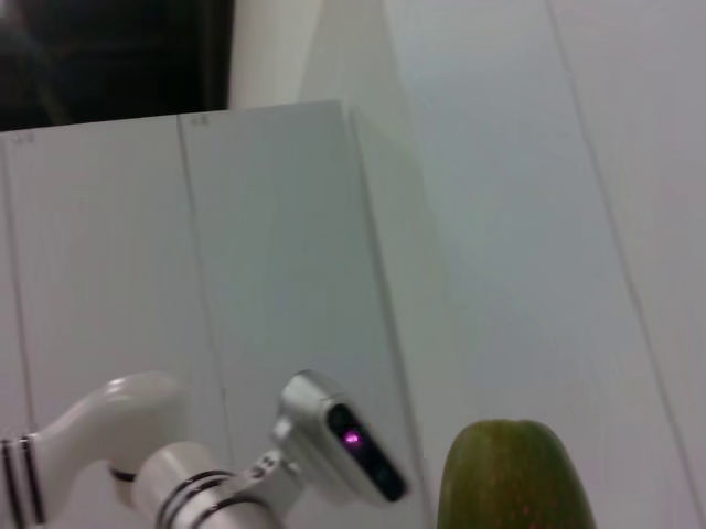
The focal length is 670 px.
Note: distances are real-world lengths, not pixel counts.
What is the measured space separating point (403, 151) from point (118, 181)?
0.636m

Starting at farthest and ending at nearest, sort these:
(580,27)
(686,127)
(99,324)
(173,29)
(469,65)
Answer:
(173,29)
(99,324)
(469,65)
(580,27)
(686,127)

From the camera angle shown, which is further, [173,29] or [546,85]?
[173,29]

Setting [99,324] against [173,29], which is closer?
[99,324]

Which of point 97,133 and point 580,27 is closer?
point 580,27

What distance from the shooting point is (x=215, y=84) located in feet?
11.365

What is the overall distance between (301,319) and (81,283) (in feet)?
1.444

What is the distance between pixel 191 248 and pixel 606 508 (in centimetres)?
94.6

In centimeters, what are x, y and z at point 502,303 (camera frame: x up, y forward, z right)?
(-4.5, 81.6, 17.3)

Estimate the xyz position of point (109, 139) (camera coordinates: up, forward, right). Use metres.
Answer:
(0.267, 1.412, -0.526)

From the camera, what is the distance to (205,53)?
10.931 ft

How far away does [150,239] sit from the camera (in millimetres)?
1358

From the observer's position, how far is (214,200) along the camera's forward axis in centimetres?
138.5

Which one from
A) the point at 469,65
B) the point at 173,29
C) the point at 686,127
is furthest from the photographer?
the point at 173,29

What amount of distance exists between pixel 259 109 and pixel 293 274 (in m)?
0.378

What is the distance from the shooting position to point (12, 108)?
4.175 m

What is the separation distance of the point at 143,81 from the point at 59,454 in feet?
13.532

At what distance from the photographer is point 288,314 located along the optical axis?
1323 millimetres

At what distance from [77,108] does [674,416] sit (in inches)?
171.95

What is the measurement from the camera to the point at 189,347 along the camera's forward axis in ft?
4.267

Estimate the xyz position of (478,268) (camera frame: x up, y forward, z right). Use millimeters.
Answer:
(-2, 868, 153)

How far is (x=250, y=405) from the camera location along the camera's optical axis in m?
1.273

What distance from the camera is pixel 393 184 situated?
3.876ft
